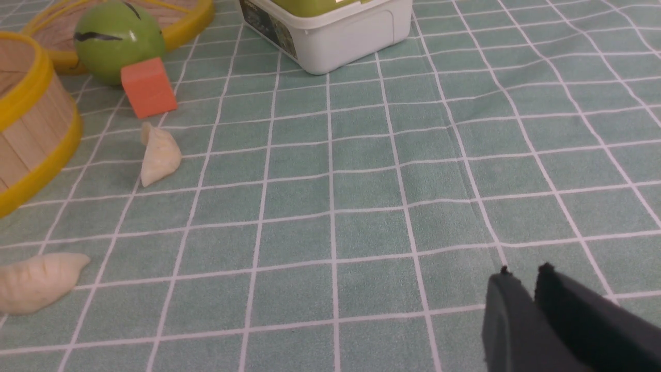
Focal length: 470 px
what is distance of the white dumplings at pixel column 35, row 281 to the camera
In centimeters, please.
It's about 25.9 centimeters away.
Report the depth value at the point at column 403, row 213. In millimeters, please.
Close to 286 millimeters.
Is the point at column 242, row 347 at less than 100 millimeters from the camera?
no
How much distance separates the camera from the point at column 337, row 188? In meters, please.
Roughly 0.308 meters from the viewpoint.
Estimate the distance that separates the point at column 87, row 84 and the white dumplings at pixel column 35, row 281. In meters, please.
The distance is about 0.263 meters.
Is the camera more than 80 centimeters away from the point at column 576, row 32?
no
